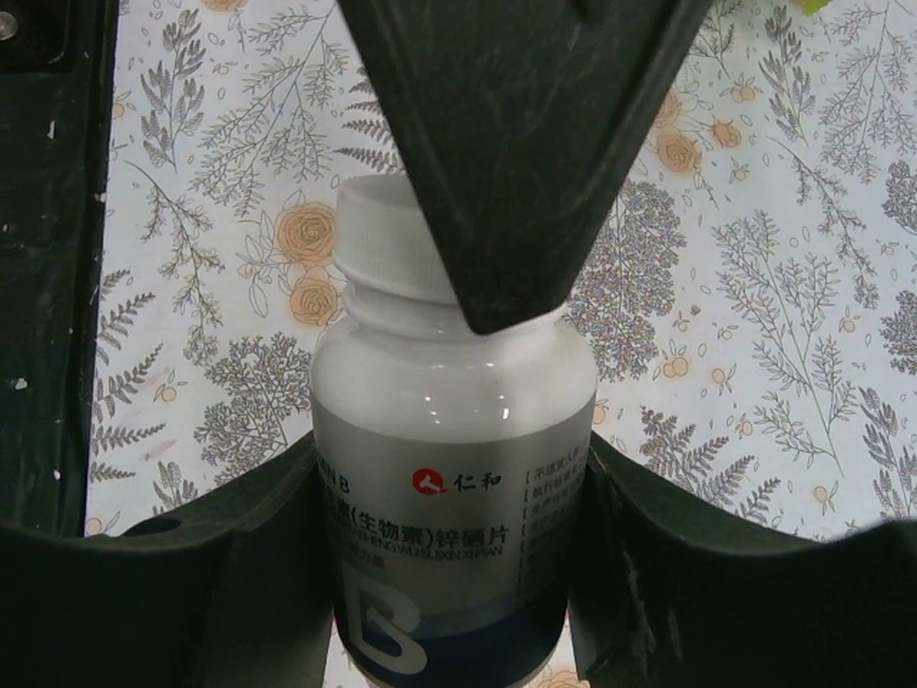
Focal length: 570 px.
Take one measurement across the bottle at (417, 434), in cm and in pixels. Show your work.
Real size ≈ 4.6 cm
Edge pixels: (314, 420), (586, 457)
Size in pixels = √((586 − 314)² + (457 − 420)²) = 275 px
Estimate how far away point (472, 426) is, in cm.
7.8
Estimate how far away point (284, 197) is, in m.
0.326
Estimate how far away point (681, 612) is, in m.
0.062
